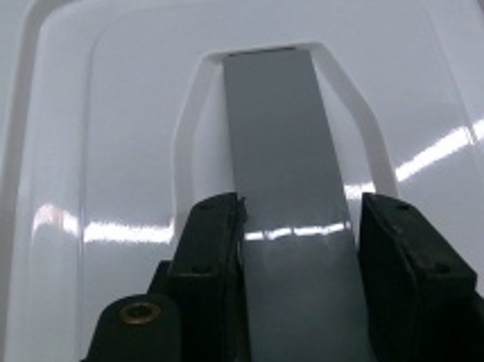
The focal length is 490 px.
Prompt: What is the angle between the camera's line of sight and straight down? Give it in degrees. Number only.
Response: 24

